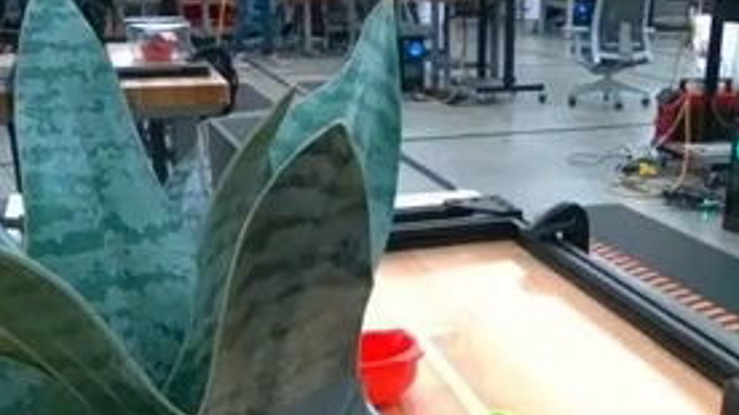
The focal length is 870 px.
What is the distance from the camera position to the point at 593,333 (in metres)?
0.59

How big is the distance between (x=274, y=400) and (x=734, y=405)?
10.5cm

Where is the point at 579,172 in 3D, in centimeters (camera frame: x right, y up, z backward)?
(103.8, 17.0, -416.2)

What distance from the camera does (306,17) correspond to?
5023 mm

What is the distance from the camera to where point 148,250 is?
0.714ft

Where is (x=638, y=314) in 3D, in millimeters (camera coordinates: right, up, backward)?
(194, -76, -596)

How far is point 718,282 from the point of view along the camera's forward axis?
115.42 inches

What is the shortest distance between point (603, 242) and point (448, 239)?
2.74 meters

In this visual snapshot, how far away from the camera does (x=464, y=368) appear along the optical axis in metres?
0.55

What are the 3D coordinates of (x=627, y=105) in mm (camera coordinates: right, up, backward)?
(1709, 669, -5577)

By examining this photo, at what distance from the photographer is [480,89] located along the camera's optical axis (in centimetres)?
561.6

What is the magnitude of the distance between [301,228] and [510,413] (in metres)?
0.36

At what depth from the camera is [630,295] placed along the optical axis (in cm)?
61.5

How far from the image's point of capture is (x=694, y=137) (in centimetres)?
426.2

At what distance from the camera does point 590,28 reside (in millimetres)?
5147

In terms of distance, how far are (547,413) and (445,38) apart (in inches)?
202.61

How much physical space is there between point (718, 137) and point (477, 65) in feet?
5.93
